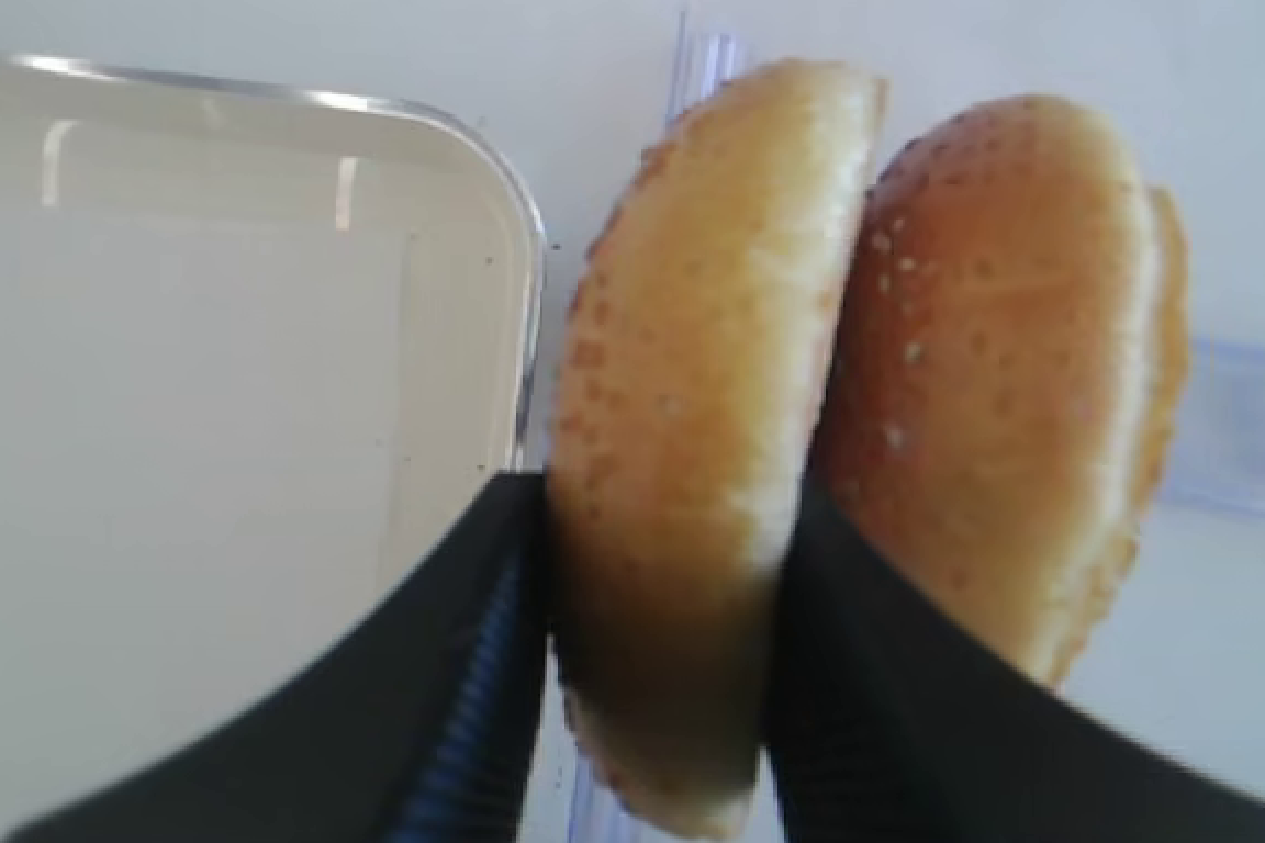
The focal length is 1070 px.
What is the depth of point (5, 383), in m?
0.230
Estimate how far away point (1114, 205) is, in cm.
12.9
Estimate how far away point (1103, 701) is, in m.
0.217
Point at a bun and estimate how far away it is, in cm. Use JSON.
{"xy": [703, 315], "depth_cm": 9.7}
